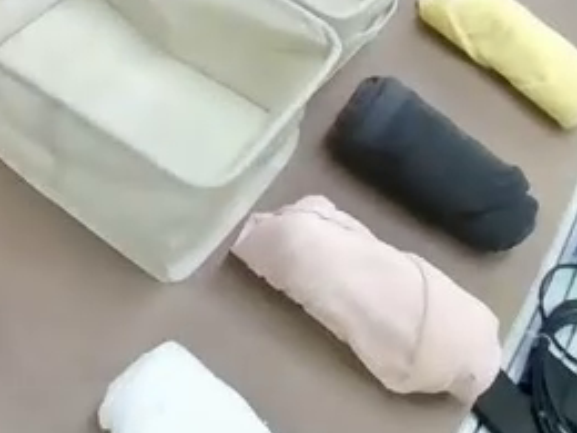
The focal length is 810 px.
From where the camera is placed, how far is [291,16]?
2.202 ft

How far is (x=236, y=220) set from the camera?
2.290 feet

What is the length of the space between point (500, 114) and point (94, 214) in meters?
0.490

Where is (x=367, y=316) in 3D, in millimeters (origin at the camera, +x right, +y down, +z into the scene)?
(62, 76, 621)

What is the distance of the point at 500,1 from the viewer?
2.897 feet

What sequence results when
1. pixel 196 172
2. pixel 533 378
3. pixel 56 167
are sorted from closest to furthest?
pixel 56 167, pixel 196 172, pixel 533 378

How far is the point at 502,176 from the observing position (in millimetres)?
740

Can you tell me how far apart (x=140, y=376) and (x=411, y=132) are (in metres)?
0.344

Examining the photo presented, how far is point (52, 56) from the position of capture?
0.711 metres

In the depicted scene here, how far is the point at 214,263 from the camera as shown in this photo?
0.673 metres

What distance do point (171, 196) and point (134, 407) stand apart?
0.148 m

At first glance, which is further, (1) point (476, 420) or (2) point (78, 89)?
(1) point (476, 420)

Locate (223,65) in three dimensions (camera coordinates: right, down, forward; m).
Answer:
(-0.058, -0.141, 0.745)

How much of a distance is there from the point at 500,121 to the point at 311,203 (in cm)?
35.1

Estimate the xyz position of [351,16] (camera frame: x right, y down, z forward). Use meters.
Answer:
(0.059, -0.172, 0.685)

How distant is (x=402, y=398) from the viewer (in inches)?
26.66

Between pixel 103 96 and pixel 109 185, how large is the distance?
5.80 inches

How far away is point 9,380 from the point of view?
0.564 m

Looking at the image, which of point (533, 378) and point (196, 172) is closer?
point (196, 172)

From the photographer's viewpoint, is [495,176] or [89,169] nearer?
[89,169]

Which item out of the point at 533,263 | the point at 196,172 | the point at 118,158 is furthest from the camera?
the point at 533,263

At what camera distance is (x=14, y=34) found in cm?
70.7

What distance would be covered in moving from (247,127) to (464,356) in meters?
0.287
